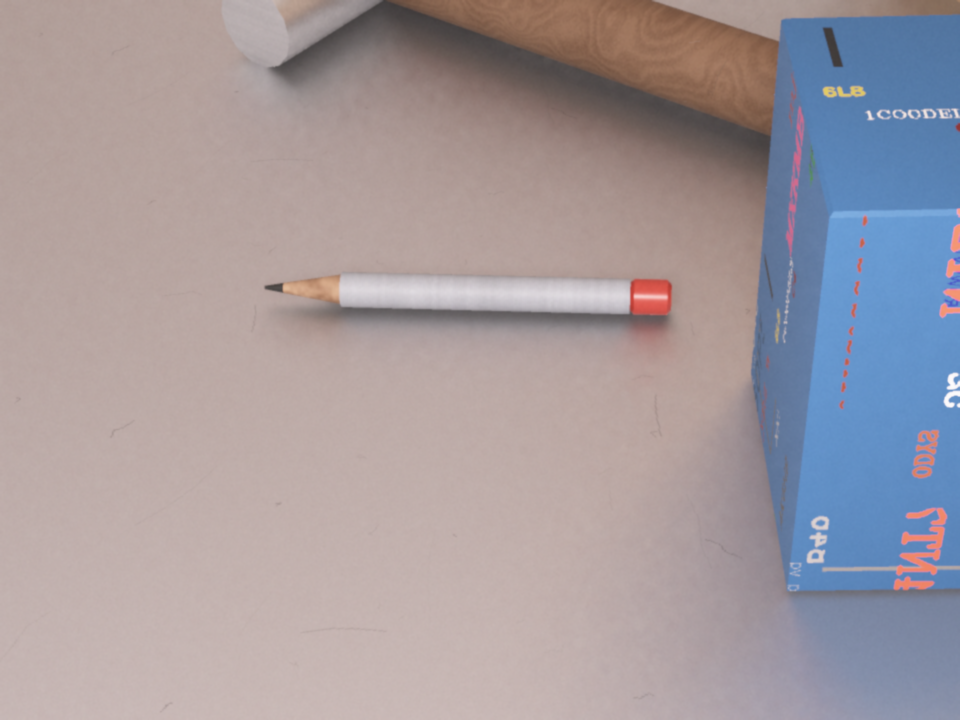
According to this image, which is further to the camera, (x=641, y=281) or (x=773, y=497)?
(x=641, y=281)

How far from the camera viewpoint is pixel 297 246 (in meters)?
0.47

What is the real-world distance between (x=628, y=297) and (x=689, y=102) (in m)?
0.09

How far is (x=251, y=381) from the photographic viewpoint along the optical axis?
42.7 centimetres

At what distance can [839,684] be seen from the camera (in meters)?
0.35

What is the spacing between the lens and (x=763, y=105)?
487 millimetres

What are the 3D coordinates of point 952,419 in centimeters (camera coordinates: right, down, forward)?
(8.8, 1.1, 34.0)

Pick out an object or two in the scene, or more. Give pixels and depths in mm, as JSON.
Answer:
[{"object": "pen", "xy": [487, 292], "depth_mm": 440}]

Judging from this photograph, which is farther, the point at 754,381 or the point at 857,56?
the point at 754,381

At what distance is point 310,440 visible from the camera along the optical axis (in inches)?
16.16

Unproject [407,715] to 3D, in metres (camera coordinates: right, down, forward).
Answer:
(-0.014, 0.068, 0.349)

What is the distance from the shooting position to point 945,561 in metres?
0.36

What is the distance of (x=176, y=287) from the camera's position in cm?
45.7

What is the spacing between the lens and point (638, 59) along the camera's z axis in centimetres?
50.6

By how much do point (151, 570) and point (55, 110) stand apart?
19.3cm

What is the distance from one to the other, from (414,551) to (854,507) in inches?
3.63

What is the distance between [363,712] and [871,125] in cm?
14.6

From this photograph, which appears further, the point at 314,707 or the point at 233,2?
the point at 233,2
